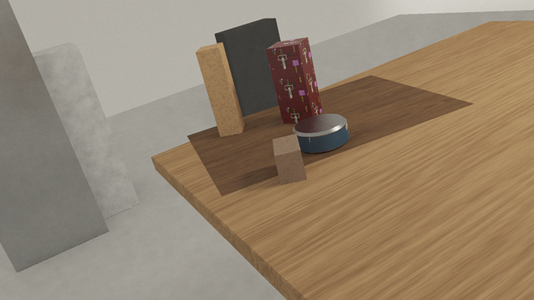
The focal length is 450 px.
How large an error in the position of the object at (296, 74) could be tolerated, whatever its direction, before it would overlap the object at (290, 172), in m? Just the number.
0.16
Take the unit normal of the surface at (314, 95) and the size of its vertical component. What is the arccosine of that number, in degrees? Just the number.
90
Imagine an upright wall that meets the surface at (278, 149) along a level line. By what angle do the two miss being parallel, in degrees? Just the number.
90
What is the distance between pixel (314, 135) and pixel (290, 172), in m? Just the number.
0.09
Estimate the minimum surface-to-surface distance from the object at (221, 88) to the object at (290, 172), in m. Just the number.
0.19
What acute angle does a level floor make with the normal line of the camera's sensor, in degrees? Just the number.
22
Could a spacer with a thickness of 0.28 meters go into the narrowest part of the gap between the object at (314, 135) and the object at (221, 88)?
Nope
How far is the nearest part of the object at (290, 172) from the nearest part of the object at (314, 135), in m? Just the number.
0.02
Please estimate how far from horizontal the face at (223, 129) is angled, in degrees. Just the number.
90
